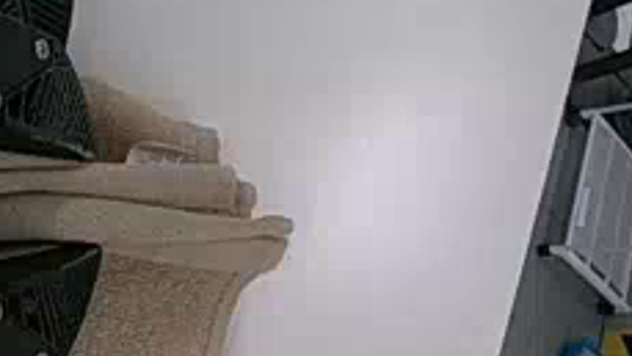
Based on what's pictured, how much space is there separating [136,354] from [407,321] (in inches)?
7.04

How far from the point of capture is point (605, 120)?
2.15 meters

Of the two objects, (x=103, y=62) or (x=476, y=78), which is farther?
(x=476, y=78)

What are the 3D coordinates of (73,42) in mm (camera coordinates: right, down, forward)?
(-114, -63, 280)

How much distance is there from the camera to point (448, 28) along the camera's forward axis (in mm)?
445

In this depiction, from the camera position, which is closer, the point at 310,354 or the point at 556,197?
the point at 310,354

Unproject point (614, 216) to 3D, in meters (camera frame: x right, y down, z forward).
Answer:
(1.006, 0.132, 2.034)

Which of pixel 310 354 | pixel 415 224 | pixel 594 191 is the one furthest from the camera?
pixel 594 191

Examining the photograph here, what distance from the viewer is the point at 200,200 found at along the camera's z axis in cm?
26.9

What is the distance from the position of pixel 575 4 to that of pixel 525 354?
144.3cm

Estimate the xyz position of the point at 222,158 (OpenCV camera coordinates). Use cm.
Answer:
(-5.0, -1.0, 31.7)

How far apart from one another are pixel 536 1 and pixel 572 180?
166.1 centimetres

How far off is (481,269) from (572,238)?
159.9 cm

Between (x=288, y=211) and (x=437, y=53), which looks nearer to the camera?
(x=288, y=211)

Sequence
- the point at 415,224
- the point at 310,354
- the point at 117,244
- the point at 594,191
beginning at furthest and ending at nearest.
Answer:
the point at 594,191 > the point at 415,224 > the point at 310,354 > the point at 117,244

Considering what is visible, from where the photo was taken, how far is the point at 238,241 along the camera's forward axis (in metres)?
0.28

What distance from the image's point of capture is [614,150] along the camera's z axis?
208.7 cm

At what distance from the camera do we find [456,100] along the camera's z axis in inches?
17.16

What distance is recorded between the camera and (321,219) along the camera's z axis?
13.70 inches

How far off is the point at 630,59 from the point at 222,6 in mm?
1985

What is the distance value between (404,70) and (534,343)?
5.320 ft

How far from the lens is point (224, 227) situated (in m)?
0.27

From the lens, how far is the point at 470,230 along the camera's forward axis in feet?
1.38
